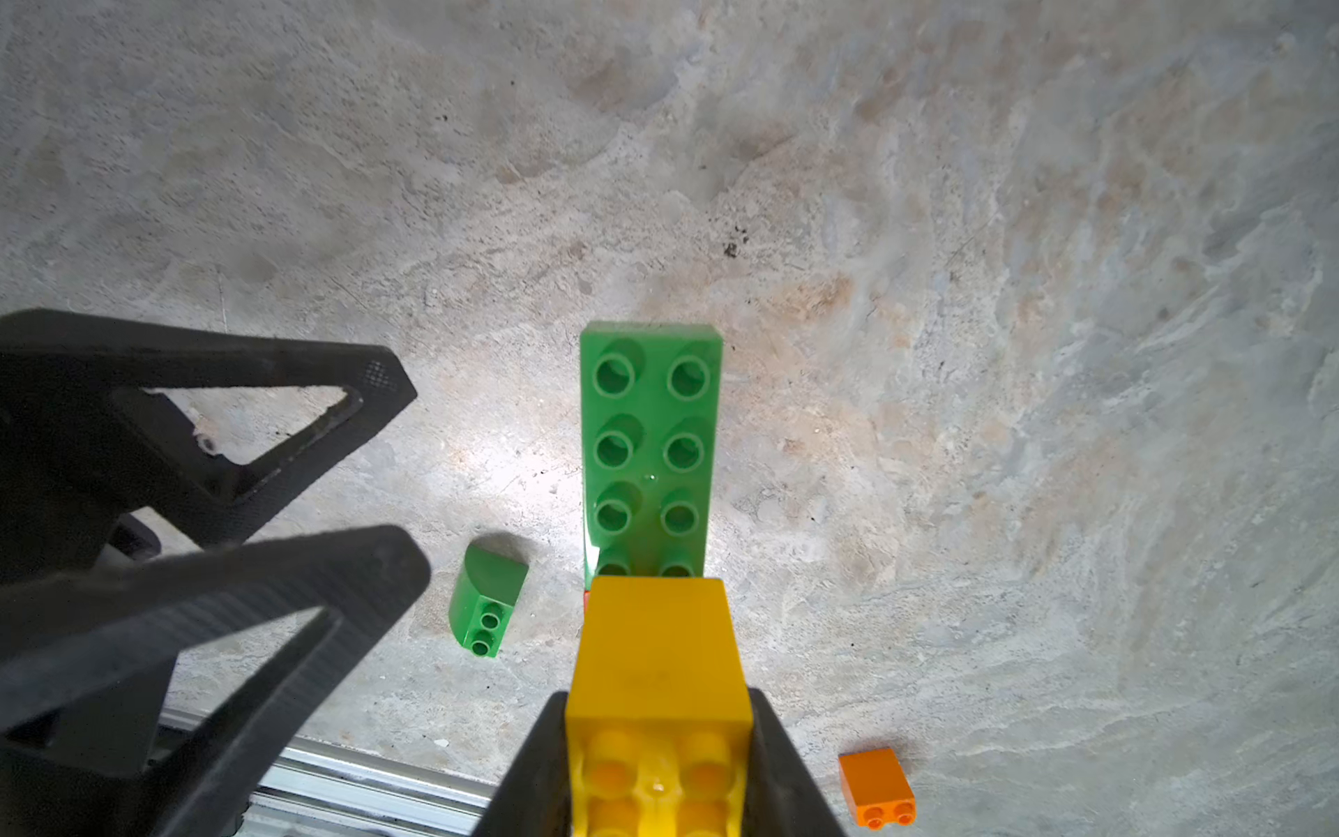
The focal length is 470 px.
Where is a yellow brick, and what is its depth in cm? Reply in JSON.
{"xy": [657, 702], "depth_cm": 8.0}
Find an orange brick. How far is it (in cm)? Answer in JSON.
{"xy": [876, 789], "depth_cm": 26.8}
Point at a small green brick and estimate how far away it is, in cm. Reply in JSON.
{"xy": [490, 579], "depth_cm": 22.0}
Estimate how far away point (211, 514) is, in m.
0.14
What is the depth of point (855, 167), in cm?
17.6
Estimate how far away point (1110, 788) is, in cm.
29.6
